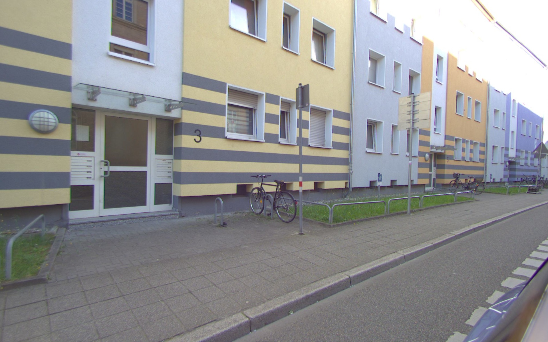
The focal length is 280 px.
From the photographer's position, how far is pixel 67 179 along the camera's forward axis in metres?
5.10

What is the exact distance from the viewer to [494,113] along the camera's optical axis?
846 inches

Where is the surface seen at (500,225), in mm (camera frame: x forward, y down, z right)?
(7657, 1495, 6218)

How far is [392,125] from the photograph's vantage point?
41.8ft

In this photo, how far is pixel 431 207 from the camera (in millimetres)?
9581

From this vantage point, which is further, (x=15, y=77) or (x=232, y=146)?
(x=232, y=146)

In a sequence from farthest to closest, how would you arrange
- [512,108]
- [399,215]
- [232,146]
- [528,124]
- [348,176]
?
[528,124] → [512,108] → [348,176] → [399,215] → [232,146]

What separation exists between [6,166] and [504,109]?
1166 inches

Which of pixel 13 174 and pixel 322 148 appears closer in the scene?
pixel 13 174

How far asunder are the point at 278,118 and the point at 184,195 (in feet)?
11.6

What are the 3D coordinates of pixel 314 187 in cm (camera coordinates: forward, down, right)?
(1031, 71, 163)

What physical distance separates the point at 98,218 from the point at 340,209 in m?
5.55

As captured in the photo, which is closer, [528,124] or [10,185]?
[10,185]

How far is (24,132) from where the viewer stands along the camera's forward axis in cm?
471

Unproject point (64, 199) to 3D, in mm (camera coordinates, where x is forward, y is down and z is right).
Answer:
(5092, 541, -3695)

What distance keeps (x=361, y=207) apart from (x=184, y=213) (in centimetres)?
477

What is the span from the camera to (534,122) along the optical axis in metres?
27.6

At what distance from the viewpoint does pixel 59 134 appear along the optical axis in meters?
5.03

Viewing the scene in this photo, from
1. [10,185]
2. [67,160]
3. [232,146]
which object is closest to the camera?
[10,185]

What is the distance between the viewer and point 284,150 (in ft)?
28.4

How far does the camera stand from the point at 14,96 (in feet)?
15.1

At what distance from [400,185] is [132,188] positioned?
11.9 metres

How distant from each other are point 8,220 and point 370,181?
36.4 ft
